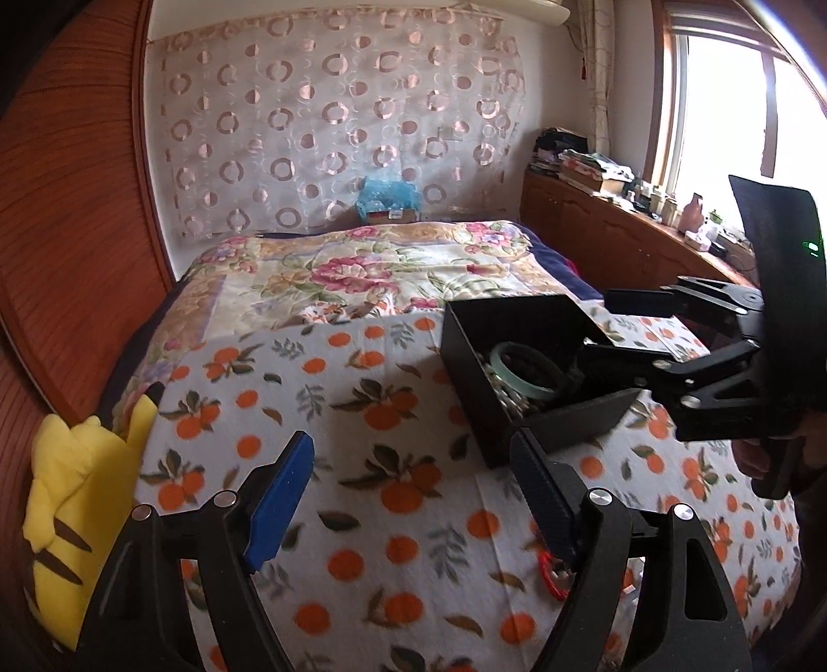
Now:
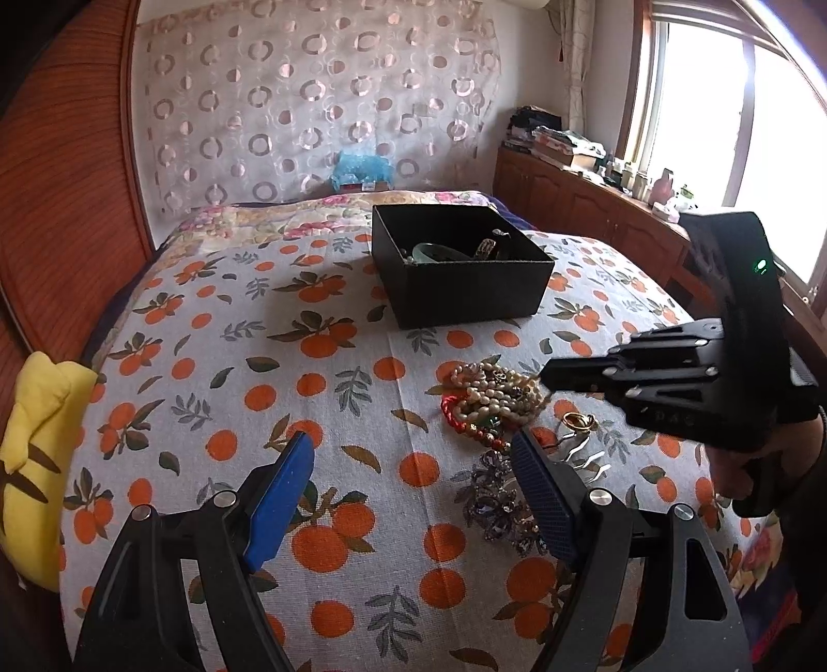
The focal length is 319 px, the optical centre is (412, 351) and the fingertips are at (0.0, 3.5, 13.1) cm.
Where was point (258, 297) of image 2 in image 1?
[314, 417]
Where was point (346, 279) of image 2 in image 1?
[416, 394]
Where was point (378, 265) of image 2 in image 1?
[452, 374]
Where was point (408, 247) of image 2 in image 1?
[484, 349]
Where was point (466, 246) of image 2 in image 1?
[545, 343]
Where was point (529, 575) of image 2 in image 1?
out of view
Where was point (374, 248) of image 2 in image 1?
[444, 348]
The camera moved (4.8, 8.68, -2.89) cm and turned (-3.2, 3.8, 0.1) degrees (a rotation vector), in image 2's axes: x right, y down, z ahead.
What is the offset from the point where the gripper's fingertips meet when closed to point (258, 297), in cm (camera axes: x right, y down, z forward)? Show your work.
In image 1: (314, 417)
Lens distortion: too large to triangulate
Depth ≈ 26.0 cm
Right of the camera ≈ -13.9 cm
Down from the camera ≈ -4.9 cm
From the fingertips = (right, down, depth) - fingertips = (-13.9, -4.9, 26.0) - (0.0, 3.5, 13.1) = (-13.9, -8.4, 12.9) cm
Between the fingers? no
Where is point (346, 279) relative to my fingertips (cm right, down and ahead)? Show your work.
In image 1: (416, 394)
Lens distortion: small
Without the rotation = (416, 394) rotated by (3.2, -3.8, -0.1) degrees = (395, 376)
Disparity in y = 376 - 279 = 97 px
Pixels from centre = 376 - 351 = 25 px
Depth = (focal length × move down - pixels from centre × move ahead) / disparity = (319 × 8.68 - 25 × (-2.89)) / 97 = (2768.92 - (-72.25)) / 97 = 2841.17 / 97 = 29.3 cm
Right of the camera ≈ -6.4 cm
Down from the camera ≈ -6.8 cm
From the fingertips = (right, down, depth) - fingertips = (-6.4, -6.8, 29.3) - (0.0, 3.5, 13.1) = (-6.4, -10.3, 16.2) cm
Between the fingers? no
